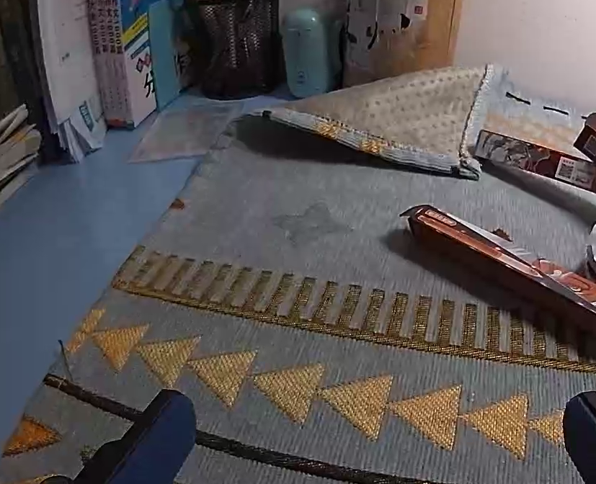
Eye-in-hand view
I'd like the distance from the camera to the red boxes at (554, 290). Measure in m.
0.16 metres
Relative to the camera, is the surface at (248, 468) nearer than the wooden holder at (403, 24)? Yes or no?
yes
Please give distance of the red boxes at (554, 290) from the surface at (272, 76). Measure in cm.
32 centimetres
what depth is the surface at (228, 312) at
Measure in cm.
19 centimetres
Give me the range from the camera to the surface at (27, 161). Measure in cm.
29 centimetres
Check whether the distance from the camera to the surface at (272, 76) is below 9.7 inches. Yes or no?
no
